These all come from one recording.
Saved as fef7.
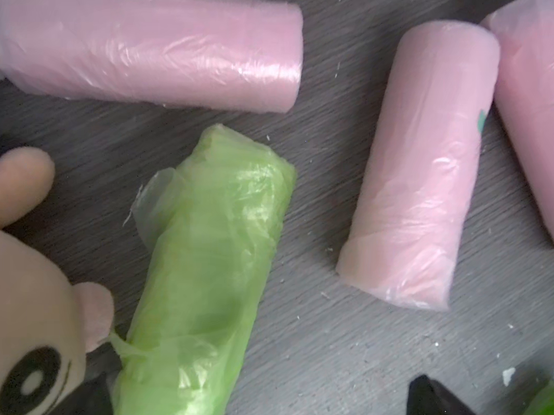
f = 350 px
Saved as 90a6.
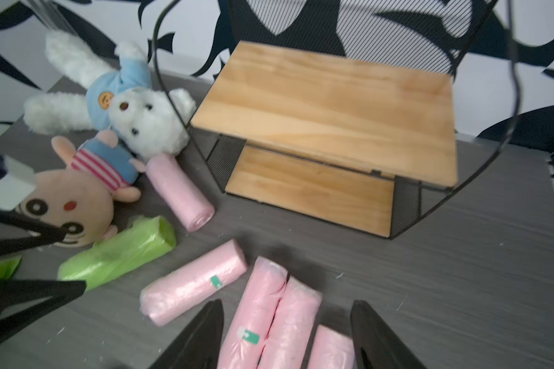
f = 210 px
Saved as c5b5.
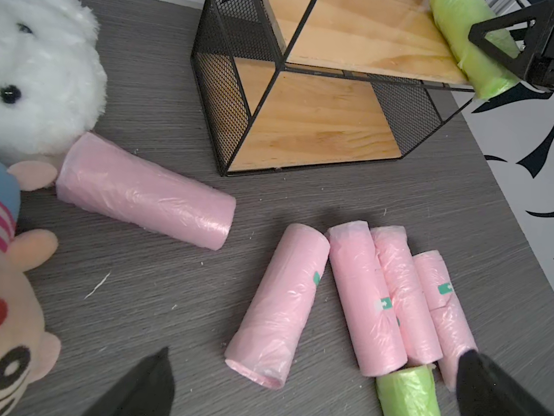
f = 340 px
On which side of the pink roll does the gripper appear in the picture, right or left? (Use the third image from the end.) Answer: Right
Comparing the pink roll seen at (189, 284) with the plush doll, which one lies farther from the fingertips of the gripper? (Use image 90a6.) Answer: The plush doll
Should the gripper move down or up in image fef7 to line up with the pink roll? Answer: Up
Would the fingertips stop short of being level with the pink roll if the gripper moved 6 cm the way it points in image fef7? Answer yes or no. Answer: Yes
